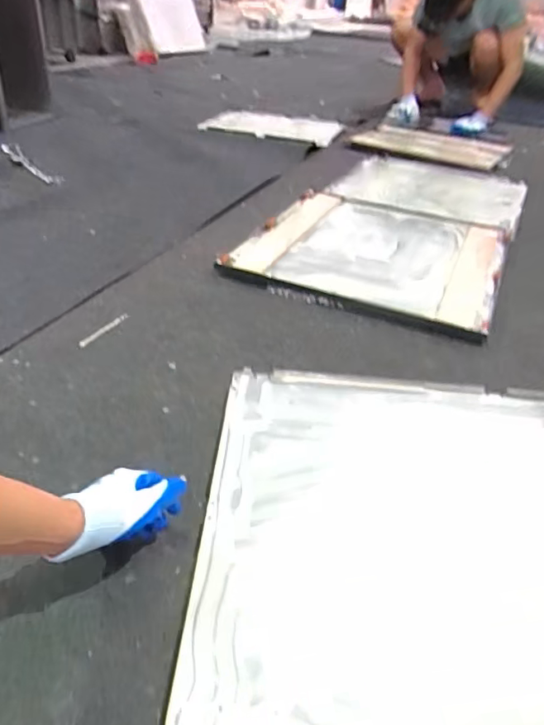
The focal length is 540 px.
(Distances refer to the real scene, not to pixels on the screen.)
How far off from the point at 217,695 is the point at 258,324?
2.061ft

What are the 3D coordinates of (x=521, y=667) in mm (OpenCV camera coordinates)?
(245, 301, 530)

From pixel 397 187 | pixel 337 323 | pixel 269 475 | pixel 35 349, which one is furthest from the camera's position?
pixel 397 187

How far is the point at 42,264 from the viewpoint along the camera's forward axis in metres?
1.13

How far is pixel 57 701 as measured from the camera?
0.47 m

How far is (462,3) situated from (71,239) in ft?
6.12

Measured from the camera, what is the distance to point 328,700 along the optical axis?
19.23 inches

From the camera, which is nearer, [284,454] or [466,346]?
[284,454]

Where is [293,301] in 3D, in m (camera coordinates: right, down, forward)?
(0.043, -0.118, 1.047)

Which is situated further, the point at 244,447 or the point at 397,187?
the point at 397,187

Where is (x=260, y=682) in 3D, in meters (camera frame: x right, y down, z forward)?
(-0.011, 0.294, 0.494)

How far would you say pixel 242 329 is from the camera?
977mm

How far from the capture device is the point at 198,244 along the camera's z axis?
4.124 ft

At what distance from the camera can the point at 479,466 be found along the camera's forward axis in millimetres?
763

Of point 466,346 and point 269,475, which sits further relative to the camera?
point 466,346

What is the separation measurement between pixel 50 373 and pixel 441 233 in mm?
1004

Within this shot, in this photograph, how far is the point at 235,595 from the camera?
0.56 m

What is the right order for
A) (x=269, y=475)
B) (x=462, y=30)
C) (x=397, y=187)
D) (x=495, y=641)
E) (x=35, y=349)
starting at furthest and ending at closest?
(x=462, y=30) → (x=397, y=187) → (x=35, y=349) → (x=269, y=475) → (x=495, y=641)

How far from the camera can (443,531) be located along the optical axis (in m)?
0.67

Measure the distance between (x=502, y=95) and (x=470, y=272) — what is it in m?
1.61

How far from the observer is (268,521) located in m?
0.64

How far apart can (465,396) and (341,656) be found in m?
0.48

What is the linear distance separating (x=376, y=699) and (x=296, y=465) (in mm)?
287
